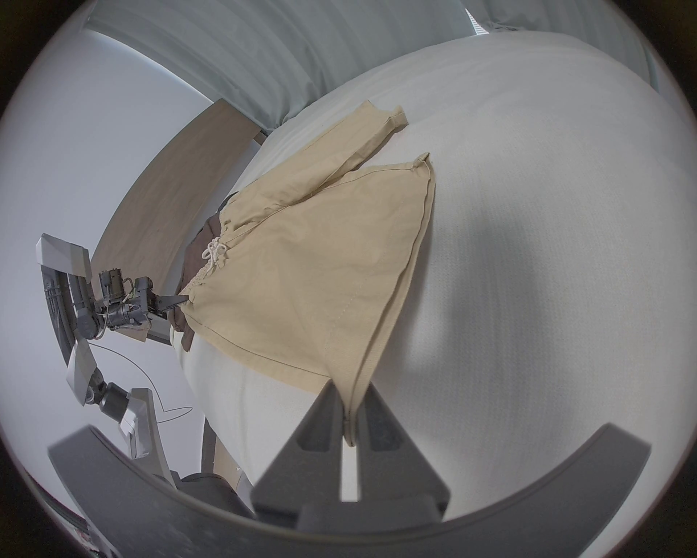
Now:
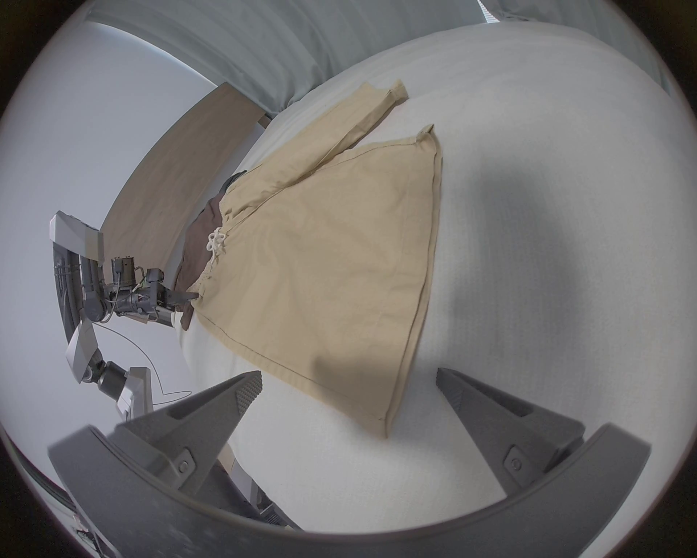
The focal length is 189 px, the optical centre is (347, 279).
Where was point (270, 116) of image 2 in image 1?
[266, 132]
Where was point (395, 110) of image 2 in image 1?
[394, 137]
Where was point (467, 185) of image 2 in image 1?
[463, 212]
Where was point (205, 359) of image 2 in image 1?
[210, 378]
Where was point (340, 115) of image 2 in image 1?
[338, 136]
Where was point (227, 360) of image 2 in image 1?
[235, 379]
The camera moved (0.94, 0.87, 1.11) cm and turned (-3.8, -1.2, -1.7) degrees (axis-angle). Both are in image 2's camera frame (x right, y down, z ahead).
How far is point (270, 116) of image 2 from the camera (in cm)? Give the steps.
In image 1: (266, 132)
Lens distortion: too large to triangulate
Depth by eye ≈ 102.4 cm
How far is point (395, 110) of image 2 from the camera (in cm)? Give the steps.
In image 1: (394, 137)
Lens distortion: too large to triangulate
Depth by eye ≈ 19.6 cm
